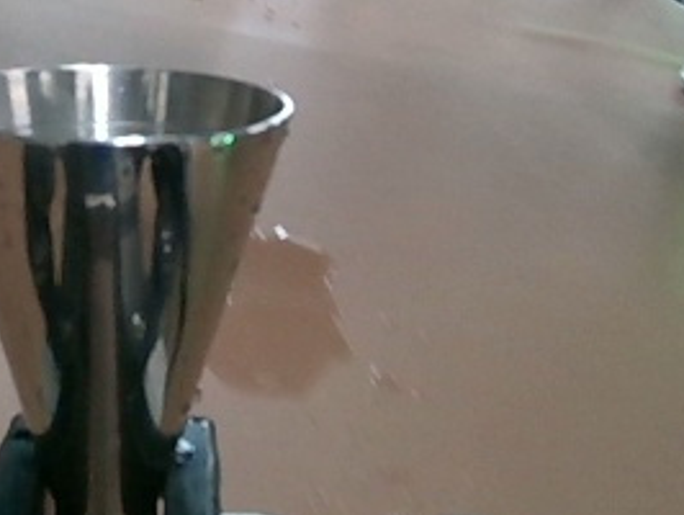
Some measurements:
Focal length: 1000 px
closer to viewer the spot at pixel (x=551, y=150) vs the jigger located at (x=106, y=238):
The jigger located at (x=106, y=238)
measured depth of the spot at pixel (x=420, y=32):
1031 mm
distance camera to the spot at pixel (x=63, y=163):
113 mm
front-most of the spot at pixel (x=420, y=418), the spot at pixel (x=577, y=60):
The spot at pixel (x=420, y=418)
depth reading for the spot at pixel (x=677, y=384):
561 mm
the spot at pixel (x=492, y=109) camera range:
874 mm
